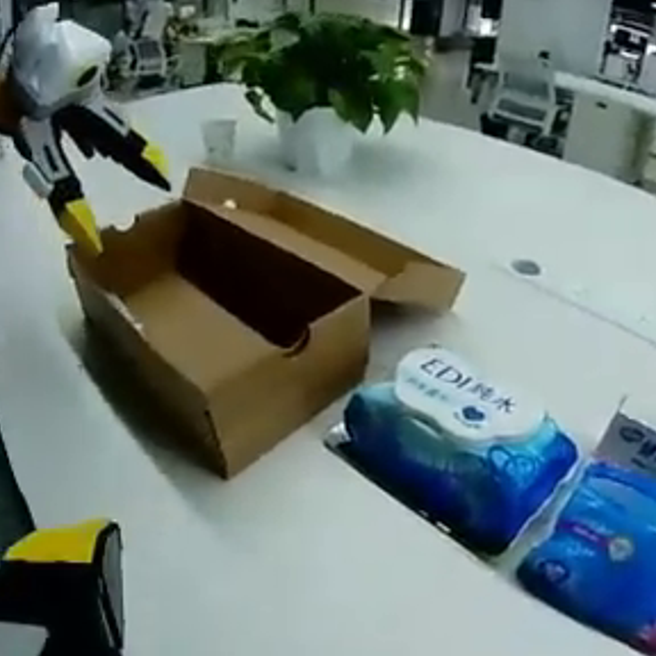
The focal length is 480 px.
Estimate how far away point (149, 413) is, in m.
0.357
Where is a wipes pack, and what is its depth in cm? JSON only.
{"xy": [472, 454], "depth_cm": 28.2}
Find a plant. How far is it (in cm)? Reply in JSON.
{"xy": [345, 62], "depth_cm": 70.6}
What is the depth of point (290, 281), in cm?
42.0
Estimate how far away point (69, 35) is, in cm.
25.0
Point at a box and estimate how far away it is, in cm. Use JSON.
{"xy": [233, 297], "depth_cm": 48.7}
